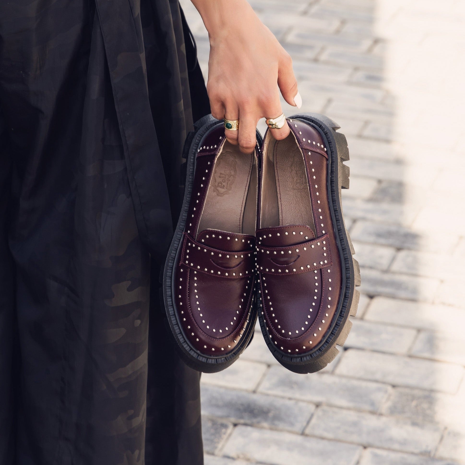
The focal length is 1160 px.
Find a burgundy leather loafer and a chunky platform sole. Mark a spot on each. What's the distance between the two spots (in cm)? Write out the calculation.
Burgundy leather loafer: at (304, 245), depth ≈ 122.2 cm
Chunky platform sole: at (344, 250), depth ≈ 124.5 cm
Offset in the image plane ≈ 4.4 cm
Depth offset = 124.5 - 122.2 = 2.3 cm
Total distance = sqrt(offset in the image plane^2 + depth offset^2) = sqrt(4.4^2 + 2.3^2) = 5.0 cm
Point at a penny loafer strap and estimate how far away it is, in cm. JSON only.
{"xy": [217, 260], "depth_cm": 122.3}
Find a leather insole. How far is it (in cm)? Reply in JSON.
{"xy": [231, 193], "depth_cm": 130.2}
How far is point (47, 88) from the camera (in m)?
1.147
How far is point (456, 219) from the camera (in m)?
2.283
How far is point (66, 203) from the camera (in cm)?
120.6
